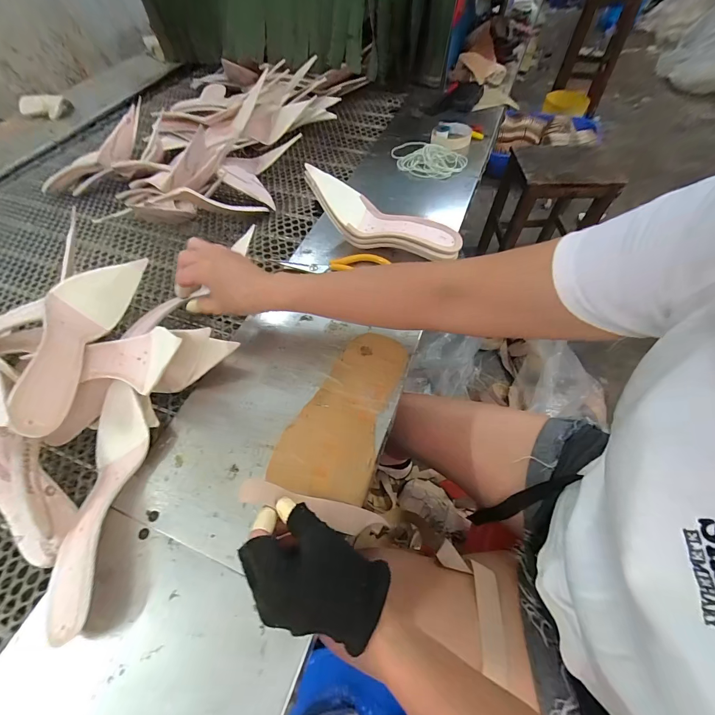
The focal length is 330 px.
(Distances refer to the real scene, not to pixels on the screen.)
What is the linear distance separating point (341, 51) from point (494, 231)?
107.2 centimetres

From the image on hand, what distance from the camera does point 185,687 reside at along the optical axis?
26.2cm

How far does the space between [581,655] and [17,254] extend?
981 millimetres

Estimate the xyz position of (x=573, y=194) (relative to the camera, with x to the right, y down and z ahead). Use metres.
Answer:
(0.723, -0.544, 1.103)

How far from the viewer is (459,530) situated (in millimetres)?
687

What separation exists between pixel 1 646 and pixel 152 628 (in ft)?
0.46

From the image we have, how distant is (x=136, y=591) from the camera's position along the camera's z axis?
299 millimetres

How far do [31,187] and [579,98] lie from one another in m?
2.78

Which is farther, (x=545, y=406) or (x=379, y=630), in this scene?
(x=545, y=406)

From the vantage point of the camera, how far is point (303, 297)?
0.38 metres

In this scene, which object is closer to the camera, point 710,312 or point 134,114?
point 710,312

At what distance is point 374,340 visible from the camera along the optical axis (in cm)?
43.1

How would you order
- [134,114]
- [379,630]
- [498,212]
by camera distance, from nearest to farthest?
1. [379,630]
2. [134,114]
3. [498,212]

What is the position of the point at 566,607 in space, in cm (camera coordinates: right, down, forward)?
(20.1, 24.1, 31.8)

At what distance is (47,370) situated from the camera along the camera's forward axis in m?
0.34

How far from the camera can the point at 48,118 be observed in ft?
2.79

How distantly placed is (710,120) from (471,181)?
2322 mm

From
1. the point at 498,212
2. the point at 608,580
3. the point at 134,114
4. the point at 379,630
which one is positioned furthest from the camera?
the point at 498,212

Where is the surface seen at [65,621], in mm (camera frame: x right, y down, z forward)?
(-235, 213, 266)

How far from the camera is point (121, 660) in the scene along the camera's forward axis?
0.27 m

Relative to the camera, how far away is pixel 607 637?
23.5 cm

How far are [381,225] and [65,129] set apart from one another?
937 mm

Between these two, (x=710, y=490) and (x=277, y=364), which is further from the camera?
(x=277, y=364)
